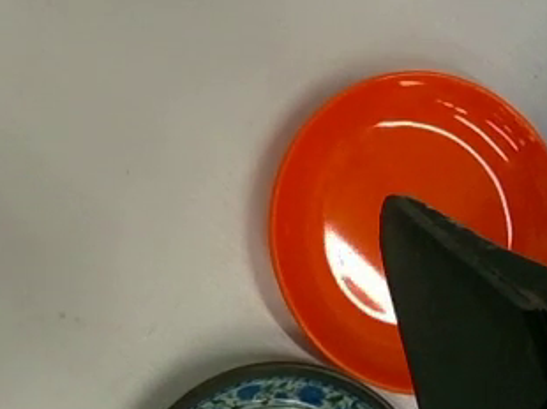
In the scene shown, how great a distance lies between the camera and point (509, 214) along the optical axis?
0.35m

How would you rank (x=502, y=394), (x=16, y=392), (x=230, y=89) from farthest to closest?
(x=230, y=89), (x=16, y=392), (x=502, y=394)

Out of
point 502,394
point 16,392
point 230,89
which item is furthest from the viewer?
point 230,89

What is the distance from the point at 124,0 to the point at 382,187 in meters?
0.15

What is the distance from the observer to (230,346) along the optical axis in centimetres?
32.5

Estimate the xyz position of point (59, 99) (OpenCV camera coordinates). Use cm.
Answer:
(-10.0, -4.9, 31.0)

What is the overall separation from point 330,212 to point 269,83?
0.07 metres

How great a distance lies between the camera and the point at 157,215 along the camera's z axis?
1.047 ft

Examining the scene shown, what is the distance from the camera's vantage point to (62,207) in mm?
309

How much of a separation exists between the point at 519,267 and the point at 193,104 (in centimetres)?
23.8

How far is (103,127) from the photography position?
1.032ft

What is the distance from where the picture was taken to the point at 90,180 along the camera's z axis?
31.2 centimetres

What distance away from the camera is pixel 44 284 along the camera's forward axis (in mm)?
307

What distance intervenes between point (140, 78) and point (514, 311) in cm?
25.7

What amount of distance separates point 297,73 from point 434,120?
2.81 inches

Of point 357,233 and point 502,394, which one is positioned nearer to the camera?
point 502,394

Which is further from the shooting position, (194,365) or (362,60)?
(362,60)

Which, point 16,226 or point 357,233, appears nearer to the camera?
point 16,226

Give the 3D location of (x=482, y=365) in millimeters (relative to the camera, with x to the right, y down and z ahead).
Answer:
(29, 22, 102)

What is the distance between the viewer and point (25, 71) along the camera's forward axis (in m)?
0.31

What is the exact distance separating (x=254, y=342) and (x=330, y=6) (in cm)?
16.8

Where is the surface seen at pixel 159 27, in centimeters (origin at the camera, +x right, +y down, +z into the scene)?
(-5.5, -8.5, 32.2)

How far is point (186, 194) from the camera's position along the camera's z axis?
322mm
